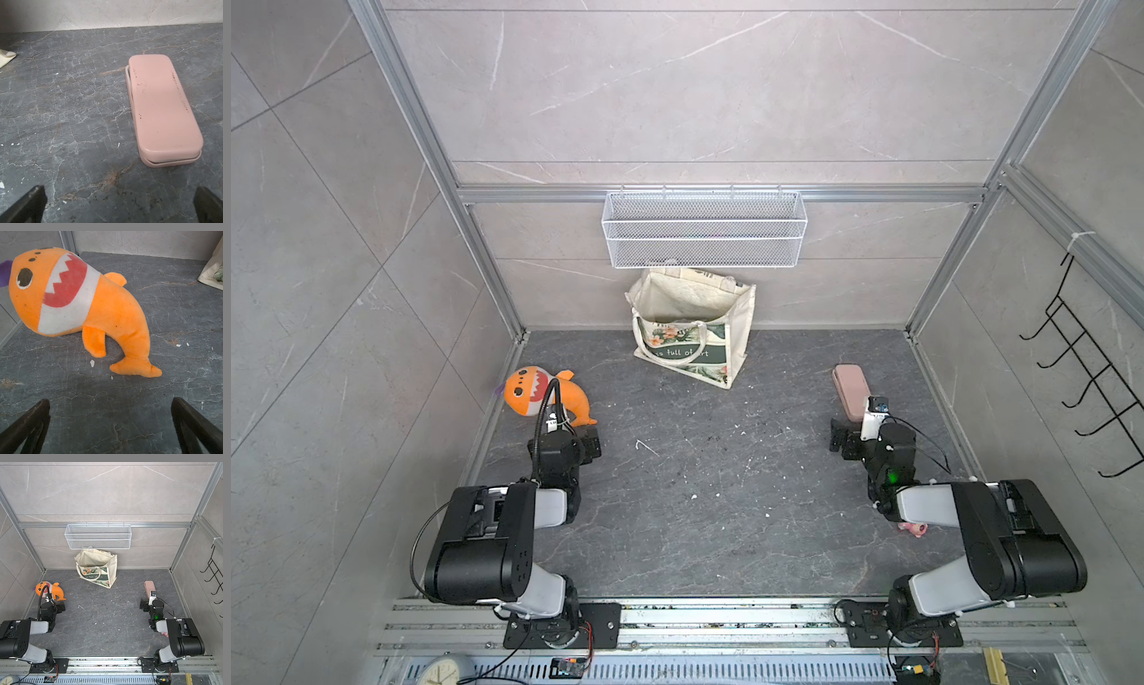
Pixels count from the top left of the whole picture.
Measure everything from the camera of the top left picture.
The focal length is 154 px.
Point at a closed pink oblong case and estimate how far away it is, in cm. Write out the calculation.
Pixel: (162, 108)
Edges: (132, 114), (189, 104)
Size in the image = √((189 − 132)² + (114 − 104)²) = 58 px
True size ≈ 7.2 cm
Depth = focal length × true size / size in the image = 154 × 7.2 / 58 = 19.1 cm
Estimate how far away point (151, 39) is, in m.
0.349
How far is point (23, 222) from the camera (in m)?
0.074
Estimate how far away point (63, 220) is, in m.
0.146
